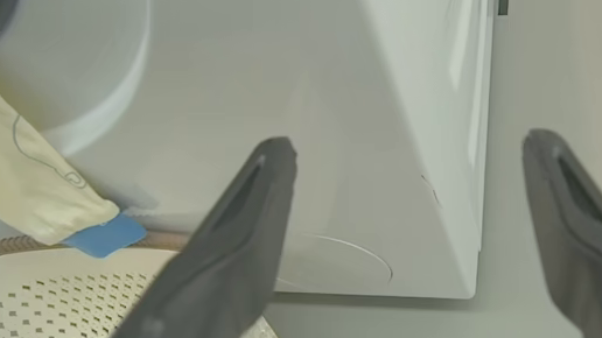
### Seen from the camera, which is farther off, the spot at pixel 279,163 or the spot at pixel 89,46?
the spot at pixel 89,46

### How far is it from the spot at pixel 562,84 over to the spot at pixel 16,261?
52.2 cm

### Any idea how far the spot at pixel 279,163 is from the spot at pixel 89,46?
25.8 cm

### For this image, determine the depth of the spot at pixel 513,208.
50.4 cm

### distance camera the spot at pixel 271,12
24.0 cm

